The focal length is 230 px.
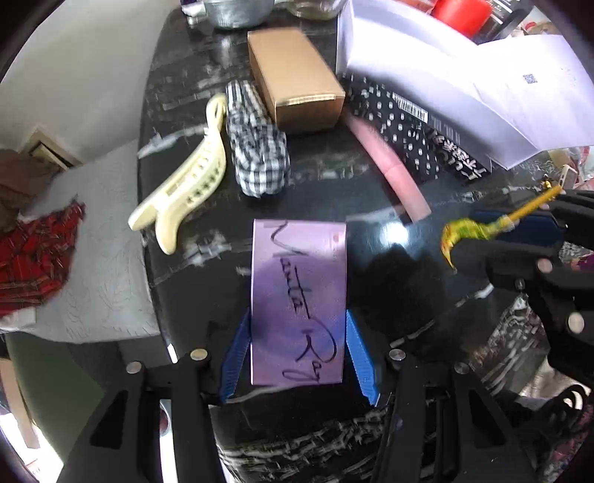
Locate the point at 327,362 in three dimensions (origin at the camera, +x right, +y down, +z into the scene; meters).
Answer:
(0.016, 0.056, 0.105)

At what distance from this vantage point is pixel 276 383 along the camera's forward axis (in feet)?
0.33

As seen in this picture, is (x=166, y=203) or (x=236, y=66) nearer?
(x=166, y=203)

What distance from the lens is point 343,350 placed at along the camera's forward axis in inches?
4.20

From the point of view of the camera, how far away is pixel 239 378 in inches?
4.71

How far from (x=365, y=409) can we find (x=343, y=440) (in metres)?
0.03

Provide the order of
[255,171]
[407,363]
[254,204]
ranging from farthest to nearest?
1. [254,204]
2. [255,171]
3. [407,363]

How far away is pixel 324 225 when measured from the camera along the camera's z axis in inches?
4.80

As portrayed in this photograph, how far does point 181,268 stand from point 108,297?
421mm

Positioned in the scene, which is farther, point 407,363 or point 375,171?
point 375,171

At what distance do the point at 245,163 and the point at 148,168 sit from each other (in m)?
0.09

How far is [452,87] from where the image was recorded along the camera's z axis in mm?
108

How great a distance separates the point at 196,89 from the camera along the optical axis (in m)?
0.15

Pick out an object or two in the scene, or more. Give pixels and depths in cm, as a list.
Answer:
- purple box (299,297): 11.1 cm

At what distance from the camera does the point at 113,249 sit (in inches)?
14.96

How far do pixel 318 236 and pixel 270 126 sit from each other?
72mm

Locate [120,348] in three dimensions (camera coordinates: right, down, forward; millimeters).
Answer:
(-779, 429, 715)

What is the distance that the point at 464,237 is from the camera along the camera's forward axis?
83 millimetres
